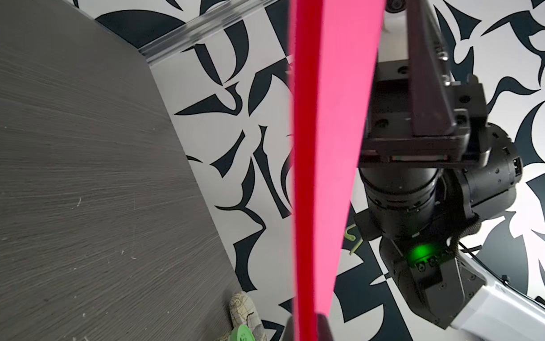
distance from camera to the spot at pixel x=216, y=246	666 millimeters
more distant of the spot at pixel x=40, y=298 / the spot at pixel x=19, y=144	the spot at pixel x=19, y=144
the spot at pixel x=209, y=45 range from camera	775 millimeters
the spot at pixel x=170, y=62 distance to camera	786 millimeters
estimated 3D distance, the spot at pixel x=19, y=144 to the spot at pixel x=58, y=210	70 millimeters
